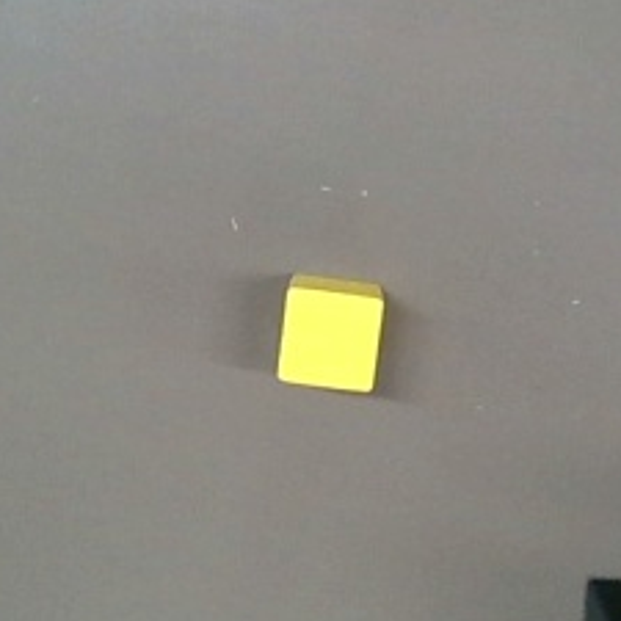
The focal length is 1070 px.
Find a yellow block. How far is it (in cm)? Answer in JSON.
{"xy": [329, 349], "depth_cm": 53.7}
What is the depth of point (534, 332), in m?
0.592
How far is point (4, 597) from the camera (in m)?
0.616
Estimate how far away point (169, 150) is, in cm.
59.0
